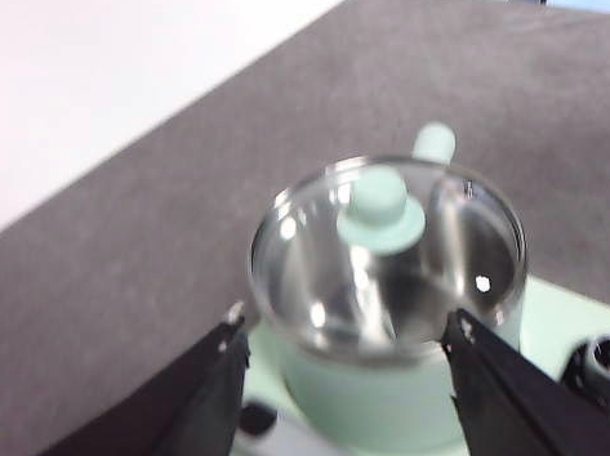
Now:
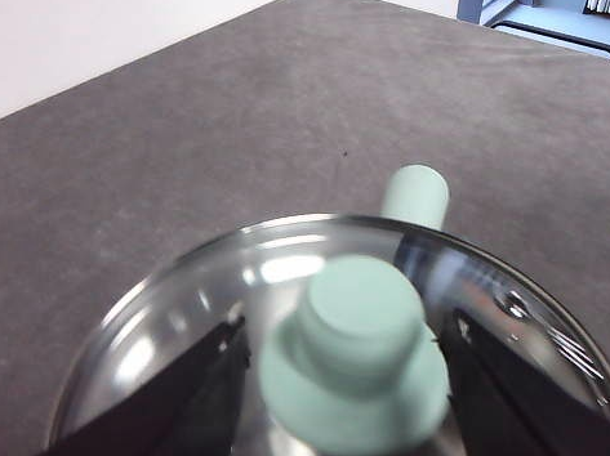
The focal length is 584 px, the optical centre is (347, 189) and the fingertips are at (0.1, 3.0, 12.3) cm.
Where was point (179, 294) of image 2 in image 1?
[302, 201]
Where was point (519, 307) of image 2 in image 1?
[470, 194]
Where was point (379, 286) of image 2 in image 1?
[386, 179]
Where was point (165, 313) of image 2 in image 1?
[297, 209]
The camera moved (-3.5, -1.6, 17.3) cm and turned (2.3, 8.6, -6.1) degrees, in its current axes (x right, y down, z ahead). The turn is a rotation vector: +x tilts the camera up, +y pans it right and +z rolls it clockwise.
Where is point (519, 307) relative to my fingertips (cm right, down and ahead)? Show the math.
In image 1: (470, 194)
Lens distortion: small
Without the rotation = (470, 194) rotated by (-2.3, -8.6, 6.1) degrees = (378, 225)
Parallax in x = 378 - 519 = -141 px
Pixels from centre = 378 - 347 = 31 px
Depth = (focal length × move right - pixels from centre × move ahead) / parallax = (584 × (-3.5) - 31 × 17.3) / (-141) = (-2044 - 536.3) / (-141) = -2580.3 / (-141) = 18.3 cm
Right of the camera = (x - centre x) × depth / focal length = (519 - 347) × 18.3 / 584 = 5.4 cm
Down from the camera = (y - centre y) × depth / focal length = (307 - 189) × 18.3 / 584 = 3.7 cm
Offset = (right, down, depth) - fingertips = (5.4, 3.7, 18.3) - (0.1, 3.0, 12.3) = (5.3, 0.7, 6.0) cm
Would closing now pinch that exact spot? no
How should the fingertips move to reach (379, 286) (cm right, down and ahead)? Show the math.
In image 1: (386, 179)
Lens distortion: small
Without the rotation = (386, 179) rotated by (-2.3, -8.6, 6.1) degrees = (298, 202)
Parallax in y = 202 - 286 = -84 px
Pixels from centre = 202 - 189 = 13 px
Depth = (focal length × move down - pixels from centre × move ahead) / parallax = (584 × (-1.6) - 13 × 17.3) / (-84) = (-934.4 - 224.9) / (-84) = -1159.3 / (-84) = 13.8 cm
Right of the camera = (x - centre x) × depth / focal length = (379 - 347) × 13.8 / 584 = 0.8 cm
Down from the camera = (y - centre y) × depth / focal length = (286 - 189) × 13.8 / 584 = 2.3 cm
Offset = (right, down, depth) - fingertips = (0.8, 2.3, 13.8) - (0.1, 3.0, 12.3) = (0.7, -0.7, 1.5) cm
Would closing now pinch that exact spot? no
